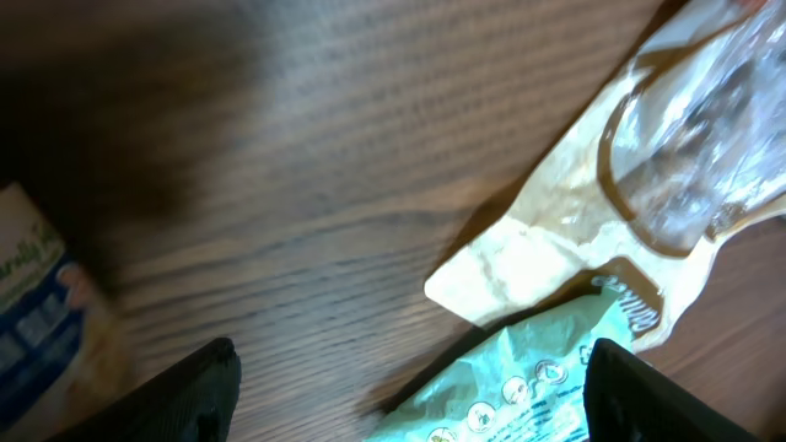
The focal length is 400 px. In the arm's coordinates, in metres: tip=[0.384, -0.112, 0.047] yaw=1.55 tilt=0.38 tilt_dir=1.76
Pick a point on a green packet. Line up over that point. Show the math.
Green packet: pixel (506, 394)
Going straight down, the gripper lands at: (337, 263)
Gap right in the picture ~ 0.063 m
Gap up in the picture ~ -0.061 m
Picture right, in the arm's axes = (cos(yaw), sin(yaw)) = (cos(1.55), sin(1.55)) = (0.021, 1.000)
Picture up, in the arm's axes = (-sin(yaw), cos(yaw)) = (-1.000, 0.021)
Move = gap right * picture right + gap up * picture up = 0.063 * (0.021, 1.000) + (-0.061) * (-1.000, 0.021) = (0.062, 0.062) m
Goal = tip + move = (0.384, -0.112) + (0.062, 0.062) = (0.446, -0.050) m
Length of the move = sqrt(0.062**2 + 0.062**2) = 0.088 m
Lined up before moving (within 0.02 m)? 0.088 >= 0.02, so no
